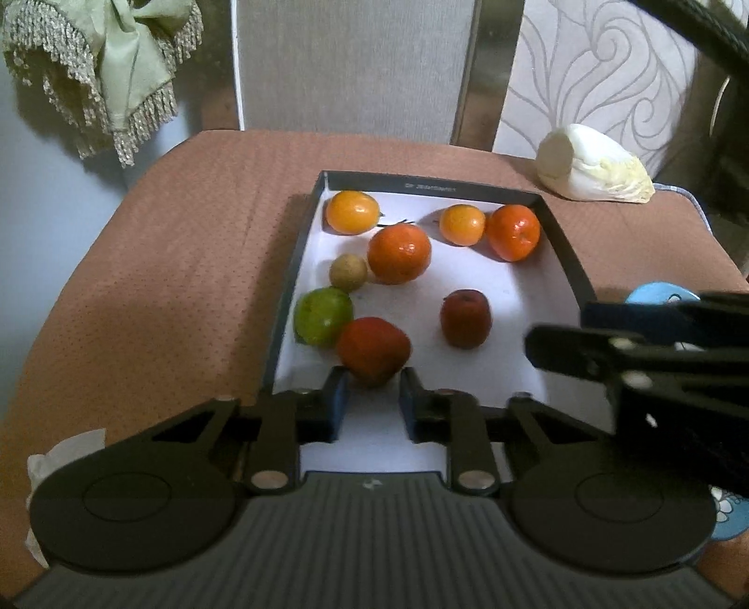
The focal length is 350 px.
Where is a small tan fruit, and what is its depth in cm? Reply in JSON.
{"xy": [348, 272], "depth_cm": 20.6}
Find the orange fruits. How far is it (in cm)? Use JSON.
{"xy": [399, 253], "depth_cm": 20.2}
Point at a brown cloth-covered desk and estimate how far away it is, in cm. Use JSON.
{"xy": [164, 263], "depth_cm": 22.5}
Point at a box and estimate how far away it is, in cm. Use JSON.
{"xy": [569, 263], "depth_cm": 20.5}
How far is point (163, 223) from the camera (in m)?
0.256
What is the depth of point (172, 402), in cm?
15.7
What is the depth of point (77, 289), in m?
0.200
